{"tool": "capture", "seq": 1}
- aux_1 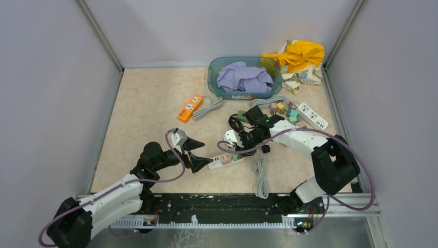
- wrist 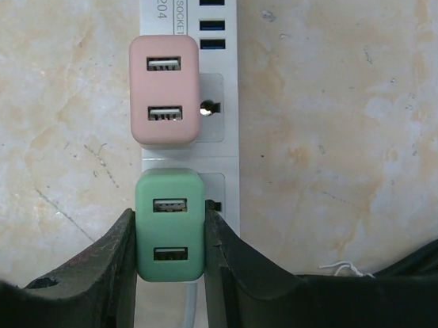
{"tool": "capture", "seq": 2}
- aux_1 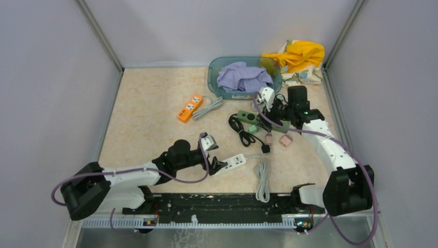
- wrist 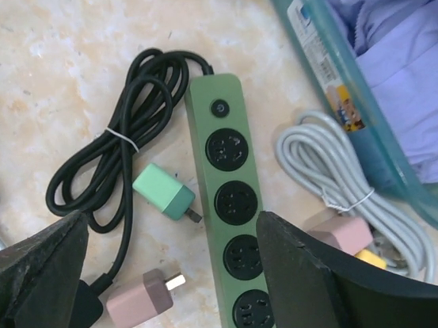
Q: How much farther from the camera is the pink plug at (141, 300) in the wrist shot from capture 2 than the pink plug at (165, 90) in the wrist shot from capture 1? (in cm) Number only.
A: 13.0
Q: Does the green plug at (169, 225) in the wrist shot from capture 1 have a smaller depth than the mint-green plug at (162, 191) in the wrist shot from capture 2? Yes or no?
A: Yes
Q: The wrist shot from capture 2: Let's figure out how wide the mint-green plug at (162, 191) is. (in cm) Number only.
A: 2.6
